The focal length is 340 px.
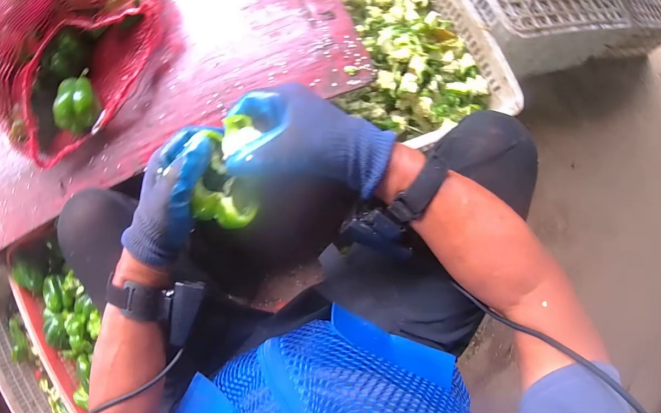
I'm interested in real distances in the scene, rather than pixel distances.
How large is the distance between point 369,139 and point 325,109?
0.045 meters

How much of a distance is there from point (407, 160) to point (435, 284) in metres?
0.142

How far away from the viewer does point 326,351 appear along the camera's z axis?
0.268 m

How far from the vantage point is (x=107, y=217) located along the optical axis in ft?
1.122

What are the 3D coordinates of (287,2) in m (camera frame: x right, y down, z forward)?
(-0.057, -0.315, 0.448)

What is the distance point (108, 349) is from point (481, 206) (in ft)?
1.231

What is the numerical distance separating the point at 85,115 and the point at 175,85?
152 mm

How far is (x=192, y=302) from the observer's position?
30.7 centimetres

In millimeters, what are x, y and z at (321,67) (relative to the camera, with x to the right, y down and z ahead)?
(-9, -192, 441)

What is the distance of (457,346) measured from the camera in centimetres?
36.1

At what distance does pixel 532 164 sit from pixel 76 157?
65.6 cm

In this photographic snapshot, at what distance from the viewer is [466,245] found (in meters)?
0.277

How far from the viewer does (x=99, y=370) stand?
250 mm

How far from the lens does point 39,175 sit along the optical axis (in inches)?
17.57

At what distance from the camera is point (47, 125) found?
1.432 ft

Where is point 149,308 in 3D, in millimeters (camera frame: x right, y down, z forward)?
(-174, 100, 284)

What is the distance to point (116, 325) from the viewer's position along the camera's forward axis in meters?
0.265
